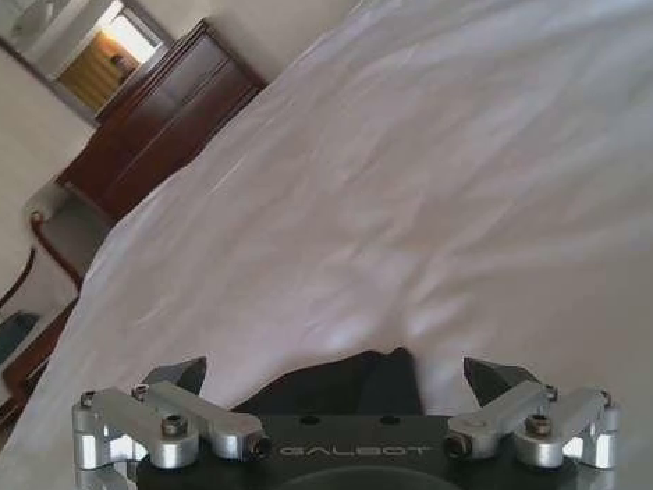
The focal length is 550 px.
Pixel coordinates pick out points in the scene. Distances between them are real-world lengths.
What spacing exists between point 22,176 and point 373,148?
3305 millimetres

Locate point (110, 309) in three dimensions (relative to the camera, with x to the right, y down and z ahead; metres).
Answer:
(-0.338, 0.102, 0.845)

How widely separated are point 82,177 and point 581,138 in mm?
2908

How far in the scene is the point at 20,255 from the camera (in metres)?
3.410

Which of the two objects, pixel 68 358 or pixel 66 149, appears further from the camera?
pixel 66 149

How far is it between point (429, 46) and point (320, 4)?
2762mm

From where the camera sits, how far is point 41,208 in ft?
8.606

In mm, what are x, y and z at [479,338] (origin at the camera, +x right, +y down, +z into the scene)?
(78, 48, 283)

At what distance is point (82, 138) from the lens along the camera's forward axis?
10.475 ft

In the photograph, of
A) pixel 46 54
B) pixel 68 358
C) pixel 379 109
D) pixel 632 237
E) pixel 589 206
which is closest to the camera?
pixel 632 237

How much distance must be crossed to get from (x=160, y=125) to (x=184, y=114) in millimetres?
137

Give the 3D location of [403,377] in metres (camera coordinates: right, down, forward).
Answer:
(0.040, 0.071, 0.292)

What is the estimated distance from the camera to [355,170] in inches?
20.50

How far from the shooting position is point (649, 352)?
208 millimetres

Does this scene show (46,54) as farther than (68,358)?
Yes

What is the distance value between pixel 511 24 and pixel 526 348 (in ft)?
1.156

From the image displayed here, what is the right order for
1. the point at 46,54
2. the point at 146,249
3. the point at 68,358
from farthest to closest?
the point at 46,54 > the point at 146,249 > the point at 68,358

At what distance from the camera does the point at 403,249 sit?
383 mm

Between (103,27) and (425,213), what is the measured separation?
10.170 ft

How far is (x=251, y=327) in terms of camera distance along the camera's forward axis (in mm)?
455

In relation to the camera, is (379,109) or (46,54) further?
(46,54)

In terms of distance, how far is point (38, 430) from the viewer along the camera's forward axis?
0.724 metres

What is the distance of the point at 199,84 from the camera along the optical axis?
2745 millimetres
